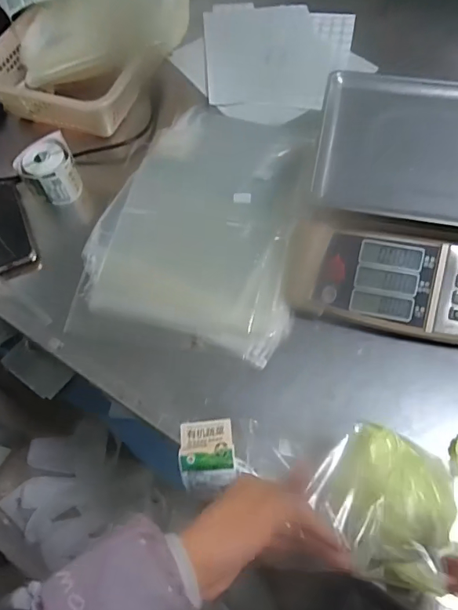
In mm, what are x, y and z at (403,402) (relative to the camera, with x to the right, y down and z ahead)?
(203, 114, 521)

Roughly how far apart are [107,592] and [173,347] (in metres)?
0.326

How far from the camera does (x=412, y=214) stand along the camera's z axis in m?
0.533

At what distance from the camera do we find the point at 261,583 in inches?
44.68

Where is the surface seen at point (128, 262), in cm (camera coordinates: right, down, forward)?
(-14.1, -6.0, 62.7)

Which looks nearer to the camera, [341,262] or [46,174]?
[341,262]

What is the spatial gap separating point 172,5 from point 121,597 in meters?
0.773

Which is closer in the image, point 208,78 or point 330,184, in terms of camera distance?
point 330,184

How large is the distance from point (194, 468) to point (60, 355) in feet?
0.691

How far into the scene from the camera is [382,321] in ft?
1.793

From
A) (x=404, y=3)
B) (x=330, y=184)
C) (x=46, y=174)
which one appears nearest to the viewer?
(x=330, y=184)

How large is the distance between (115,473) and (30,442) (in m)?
0.294

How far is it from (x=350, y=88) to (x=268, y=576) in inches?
44.31

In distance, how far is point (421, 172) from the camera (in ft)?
1.817

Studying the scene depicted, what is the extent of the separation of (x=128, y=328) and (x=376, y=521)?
0.360 metres

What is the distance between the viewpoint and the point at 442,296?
532 mm

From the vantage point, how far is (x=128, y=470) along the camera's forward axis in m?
1.188

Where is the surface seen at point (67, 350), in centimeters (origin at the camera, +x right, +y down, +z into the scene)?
(-19.6, 5.6, 54.3)

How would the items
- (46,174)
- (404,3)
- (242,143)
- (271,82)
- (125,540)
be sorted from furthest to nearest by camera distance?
(404,3)
(271,82)
(242,143)
(46,174)
(125,540)

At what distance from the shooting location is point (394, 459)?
38.5 cm

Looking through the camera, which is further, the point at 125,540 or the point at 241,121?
the point at 241,121

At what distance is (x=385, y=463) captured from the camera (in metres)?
0.383

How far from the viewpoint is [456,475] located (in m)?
0.480
